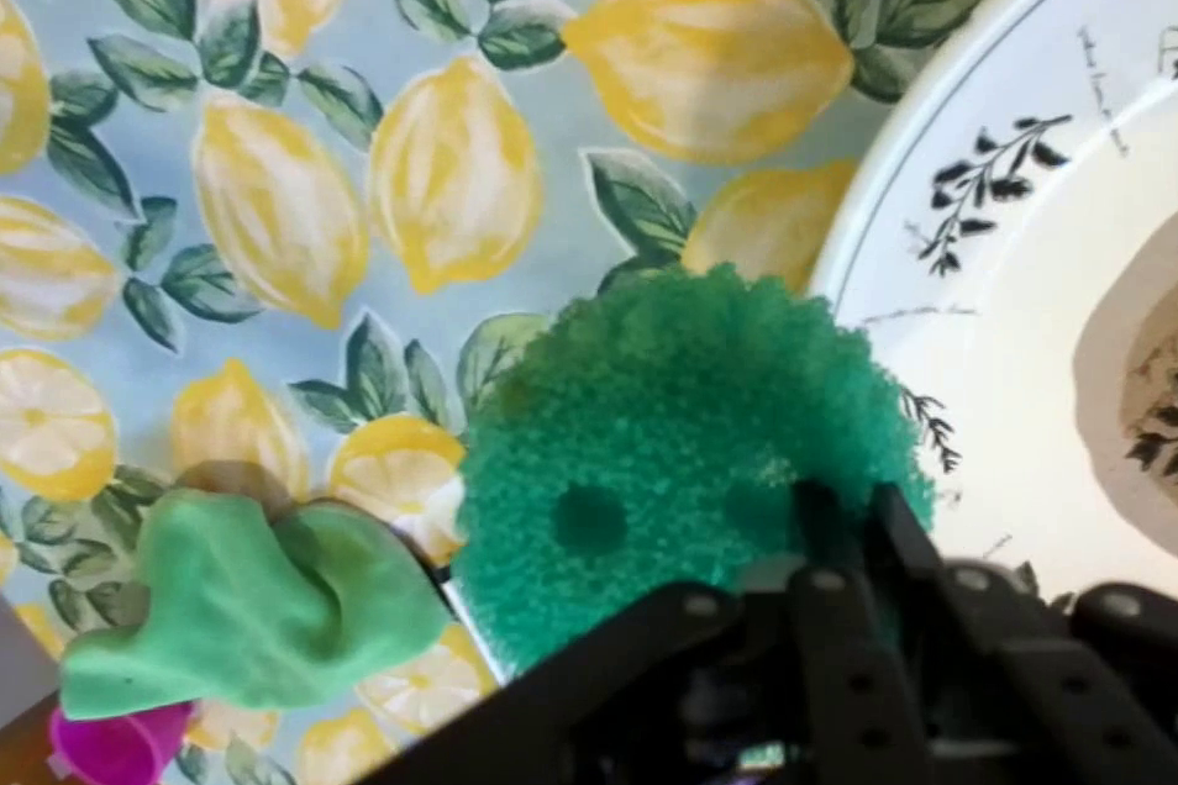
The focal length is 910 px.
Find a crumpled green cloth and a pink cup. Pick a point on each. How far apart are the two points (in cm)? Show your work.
Crumpled green cloth: at (256, 599), depth ≈ 39.5 cm
Pink cup: at (119, 747), depth ≈ 45.5 cm
Gap across the image ≈ 12.9 cm
Depth gap = 45.5 - 39.5 = 6.0 cm
Straight-line distance = √(gap across the image² + depth gap²) = √(12.9² + 6.0²) = 14.2 cm
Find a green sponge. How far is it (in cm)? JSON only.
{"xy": [687, 401], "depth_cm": 16.8}
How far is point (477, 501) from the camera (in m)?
0.184
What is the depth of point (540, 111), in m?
0.325
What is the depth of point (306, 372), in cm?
38.2
